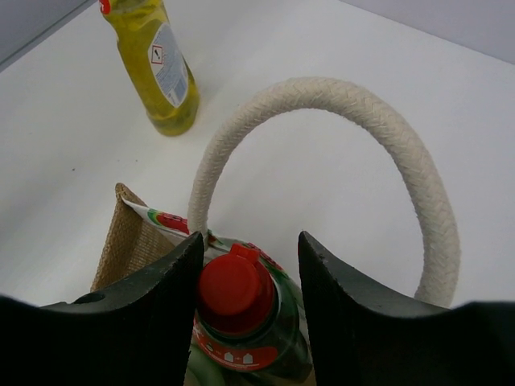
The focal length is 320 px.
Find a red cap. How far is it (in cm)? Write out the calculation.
Position in the image: (236, 289)
Edges: (236, 244), (236, 334)
Span in pixels = 334 - 244 = 90 px
Real span: about 3.2 cm
Depth = focal length * real span / span in pixels = 320 * 3.2 / 90 = 11.4 cm
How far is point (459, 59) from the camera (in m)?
0.42
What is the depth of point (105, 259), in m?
0.17
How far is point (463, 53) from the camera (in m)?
0.43
